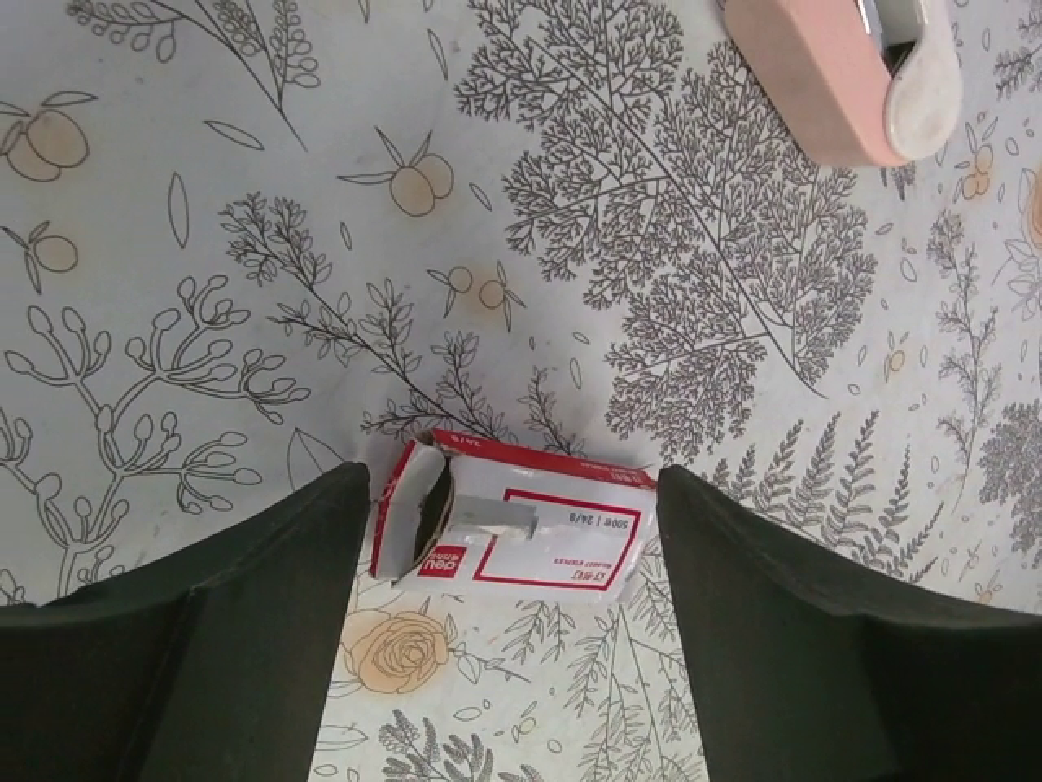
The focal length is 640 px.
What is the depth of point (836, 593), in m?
0.076
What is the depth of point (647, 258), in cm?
17.0
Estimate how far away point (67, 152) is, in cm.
11.5
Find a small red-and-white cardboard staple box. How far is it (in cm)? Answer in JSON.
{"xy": [479, 517], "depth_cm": 15.0}
